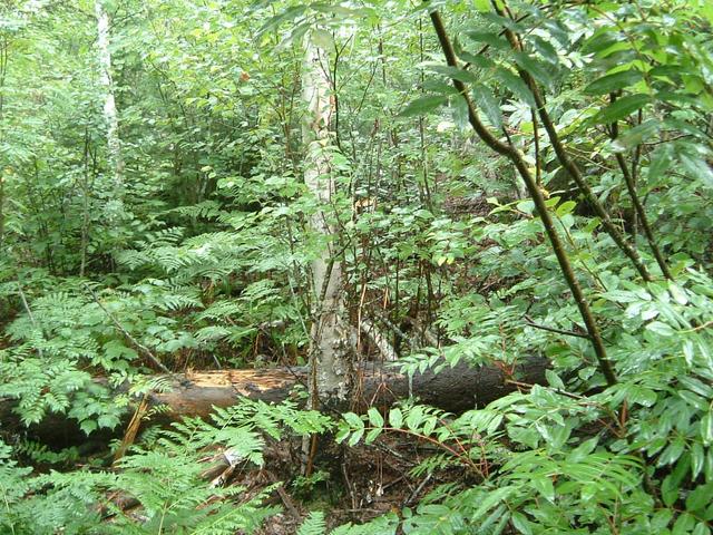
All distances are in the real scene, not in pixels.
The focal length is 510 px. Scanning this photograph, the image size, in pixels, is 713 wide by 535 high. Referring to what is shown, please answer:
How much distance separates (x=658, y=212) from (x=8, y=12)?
6272 mm

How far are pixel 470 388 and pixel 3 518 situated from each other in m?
2.70

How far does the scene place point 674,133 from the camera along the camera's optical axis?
6.31ft

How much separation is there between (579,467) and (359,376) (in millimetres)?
2194

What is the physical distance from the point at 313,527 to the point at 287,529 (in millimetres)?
1187

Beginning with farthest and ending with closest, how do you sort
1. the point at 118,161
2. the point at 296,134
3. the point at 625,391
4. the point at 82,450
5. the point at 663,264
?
the point at 118,161
the point at 296,134
the point at 82,450
the point at 663,264
the point at 625,391

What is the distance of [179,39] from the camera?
5.60 m

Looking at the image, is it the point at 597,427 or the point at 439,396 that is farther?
the point at 439,396

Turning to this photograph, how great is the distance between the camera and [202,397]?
155 inches

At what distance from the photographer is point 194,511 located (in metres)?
2.08

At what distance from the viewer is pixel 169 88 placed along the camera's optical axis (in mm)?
7684

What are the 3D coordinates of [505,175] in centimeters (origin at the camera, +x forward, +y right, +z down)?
(452, 133, -82)

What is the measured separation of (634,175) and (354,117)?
262 cm

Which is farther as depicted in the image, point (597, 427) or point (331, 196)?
point (331, 196)

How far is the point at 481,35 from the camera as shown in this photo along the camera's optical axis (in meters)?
0.97

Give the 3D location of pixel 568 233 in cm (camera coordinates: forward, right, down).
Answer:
(163, 68, -11)

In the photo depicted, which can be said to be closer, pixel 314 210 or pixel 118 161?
pixel 314 210

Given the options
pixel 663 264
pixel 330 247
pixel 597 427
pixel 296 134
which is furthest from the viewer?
pixel 296 134

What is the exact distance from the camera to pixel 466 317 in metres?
2.60

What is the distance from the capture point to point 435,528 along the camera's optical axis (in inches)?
53.4

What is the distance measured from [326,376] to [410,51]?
8.27ft

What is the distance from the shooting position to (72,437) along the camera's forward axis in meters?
4.13

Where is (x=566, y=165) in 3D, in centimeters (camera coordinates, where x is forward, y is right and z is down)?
(141, 58, -28)
